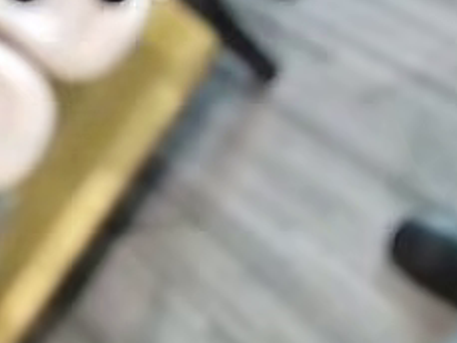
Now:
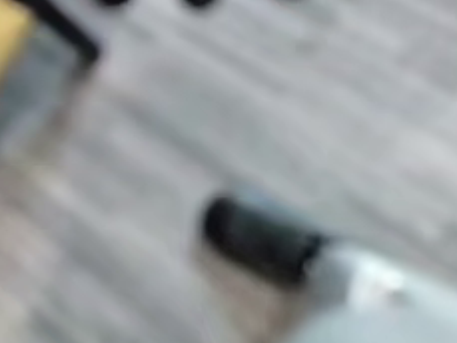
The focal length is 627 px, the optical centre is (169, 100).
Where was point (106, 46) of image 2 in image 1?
[282, 65]
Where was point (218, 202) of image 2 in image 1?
[406, 225]
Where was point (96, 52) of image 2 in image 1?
[272, 71]
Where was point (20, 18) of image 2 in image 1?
[206, 39]
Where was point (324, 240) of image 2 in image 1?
out of view
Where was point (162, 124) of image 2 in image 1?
[343, 143]
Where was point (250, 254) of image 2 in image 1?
[446, 281]
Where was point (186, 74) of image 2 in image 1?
[368, 92]
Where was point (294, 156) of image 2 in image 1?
out of view
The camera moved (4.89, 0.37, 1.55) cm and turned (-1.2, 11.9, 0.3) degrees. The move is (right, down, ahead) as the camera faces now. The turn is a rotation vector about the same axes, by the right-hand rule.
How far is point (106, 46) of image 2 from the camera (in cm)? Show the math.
Match in image 1: (282, 65)
Lens distortion: small
With the camera's turn undone = (282, 65) rotated by (1.2, -11.9, -0.3) degrees = (150, 52)
Disparity in x = 150 − 106 = 44 px
Pixels from centre = 150 − 169 = -19 px
Depth = (focal length × move right − pixels from centre × move ahead) / disparity = (627 × 4.89 − (-19) × 1.55) / 44 = (3066.03 − (-29.45)) / 44 = 3095.48 / 44 = 70.4 cm
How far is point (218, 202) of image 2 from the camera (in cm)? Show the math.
Match in image 1: (406, 225)
Lens distortion: small
With the camera's turn undone = (406, 225) rotated by (1.2, -11.9, -0.3) degrees = (266, 204)
Disparity in x = 266 − 218 = 48 px
Pixels from centre = 266 − 169 = 97 px
Depth = (focal length × move right − pixels from centre × move ahead) / disparity = (627 × 4.89 − 97 × 1.55) / 48 = (3066.03 − 150.35) / 48 = 2915.68 / 48 = 60.7 cm
